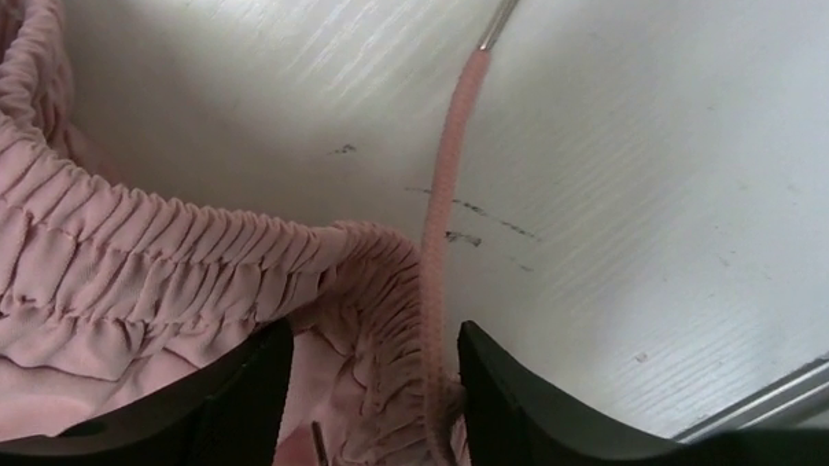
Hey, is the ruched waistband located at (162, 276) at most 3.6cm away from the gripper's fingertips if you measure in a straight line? no
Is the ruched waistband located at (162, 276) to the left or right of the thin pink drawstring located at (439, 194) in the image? left
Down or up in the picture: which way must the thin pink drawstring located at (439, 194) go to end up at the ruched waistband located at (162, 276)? down
